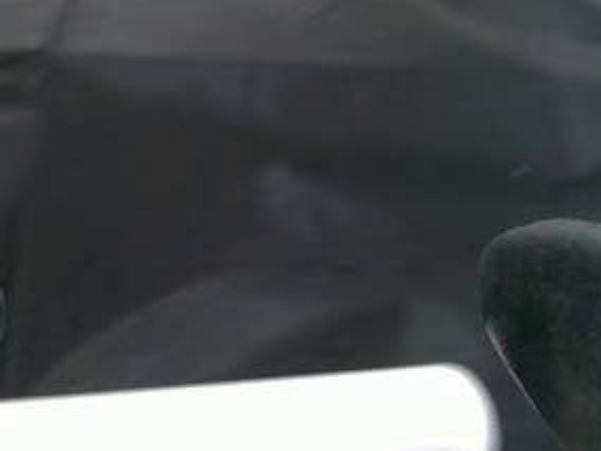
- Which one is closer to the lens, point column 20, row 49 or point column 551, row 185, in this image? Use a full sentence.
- Looking at point column 20, row 49 and point column 551, row 185, the camera sits closer to point column 551, row 185.
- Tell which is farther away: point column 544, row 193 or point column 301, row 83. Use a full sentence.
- Of point column 544, row 193 and point column 301, row 83, the one with the larger depth is point column 301, row 83.
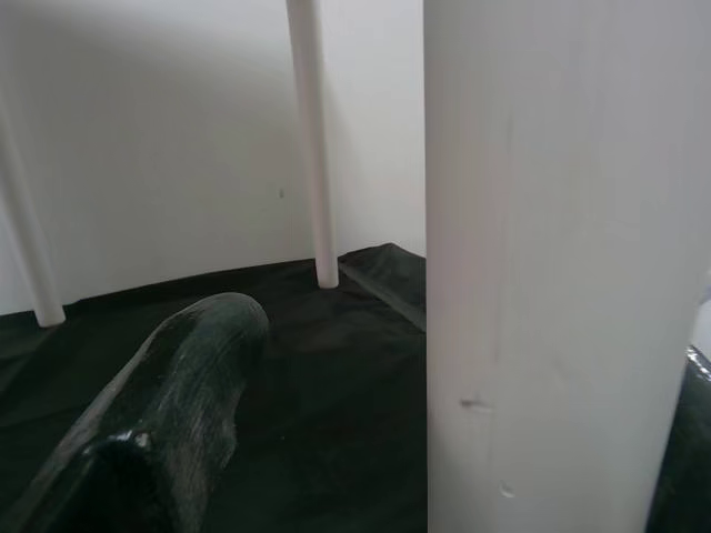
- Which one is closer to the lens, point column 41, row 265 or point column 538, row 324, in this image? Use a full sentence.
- Looking at point column 41, row 265 and point column 538, row 324, the camera sits closer to point column 538, row 324.
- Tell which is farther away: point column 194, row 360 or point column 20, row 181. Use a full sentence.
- Of point column 194, row 360 and point column 20, row 181, the one with the larger depth is point column 20, row 181.
